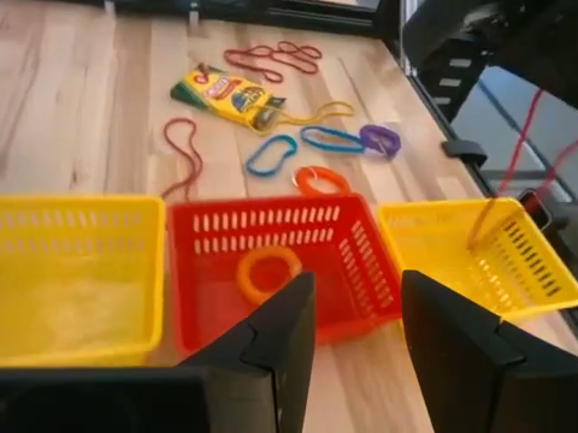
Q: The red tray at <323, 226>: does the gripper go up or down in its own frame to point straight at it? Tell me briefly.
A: It's down in the gripper's frame.
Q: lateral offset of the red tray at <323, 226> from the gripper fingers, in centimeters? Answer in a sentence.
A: The horizontal offset in the image from the tool tip to the red tray at <323, 226> is 1.5 cm left.
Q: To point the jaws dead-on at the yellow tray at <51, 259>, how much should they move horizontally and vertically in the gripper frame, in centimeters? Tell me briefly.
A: Go 21.2 cm left and 6.8 cm down.
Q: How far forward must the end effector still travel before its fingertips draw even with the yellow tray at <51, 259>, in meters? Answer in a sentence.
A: The forward offset of the yellow tray at <51, 259> from the gripper's fingertips along the gripper's axis is 0.158 m.
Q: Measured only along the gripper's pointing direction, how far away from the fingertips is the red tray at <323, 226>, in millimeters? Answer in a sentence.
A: The approach-axis offset between the TCP and the red tray at <323, 226> is 216 mm.
